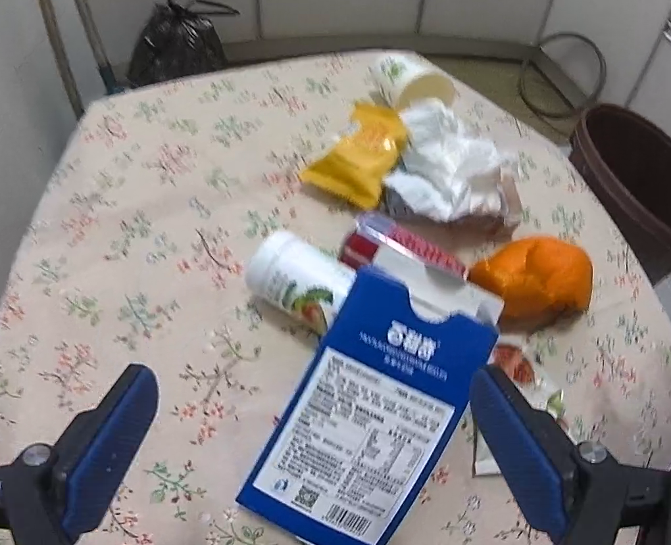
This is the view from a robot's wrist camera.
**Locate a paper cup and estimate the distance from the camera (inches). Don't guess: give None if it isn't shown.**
414,79, 13 in

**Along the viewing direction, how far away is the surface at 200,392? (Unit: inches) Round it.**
about 9 in

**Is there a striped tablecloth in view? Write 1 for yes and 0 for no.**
0

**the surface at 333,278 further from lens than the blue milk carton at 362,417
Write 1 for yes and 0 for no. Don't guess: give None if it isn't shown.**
1

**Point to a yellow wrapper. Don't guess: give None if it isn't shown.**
355,155

